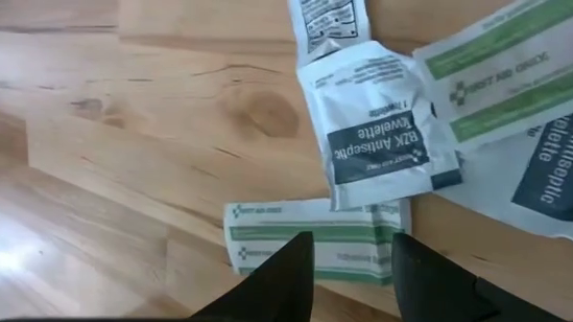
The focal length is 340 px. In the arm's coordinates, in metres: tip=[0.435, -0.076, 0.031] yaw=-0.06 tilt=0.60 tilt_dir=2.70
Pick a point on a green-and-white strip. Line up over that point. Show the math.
Green-and-white strip: pixel (344, 247)
Going straight down, the gripper lands at: (385, 236)
Error right in the picture ≈ -0.018 m
Error up in the picture ≈ -0.006 m
Picture right, in the arm's axes = (cos(yaw), sin(yaw)) = (cos(-0.06), sin(-0.06)) = (0.998, -0.060)
Picture up, in the arm's axes = (-sin(yaw), cos(yaw)) = (0.060, 0.998)
Move = error right × picture right + error up × picture up = -0.018 × (0.998, -0.060) + (-0.006) × (0.060, 0.998) = (-0.018, -0.005) m
Target = tip + move = (0.435, -0.076) + (-0.018, -0.005) = (0.417, -0.081) m
Distance to move = √((-0.018)² + (-0.005)²) = 0.019 m
Lined up to begin with (within 0.02 m)? 0.019 < 0.02, so yes
